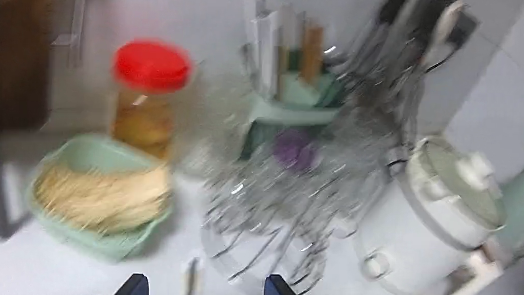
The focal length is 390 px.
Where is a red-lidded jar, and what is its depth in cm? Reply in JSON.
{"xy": [152, 71], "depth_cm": 40.4}
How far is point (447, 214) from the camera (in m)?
0.410
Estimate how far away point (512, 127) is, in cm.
79.8
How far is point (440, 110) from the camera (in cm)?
90.4
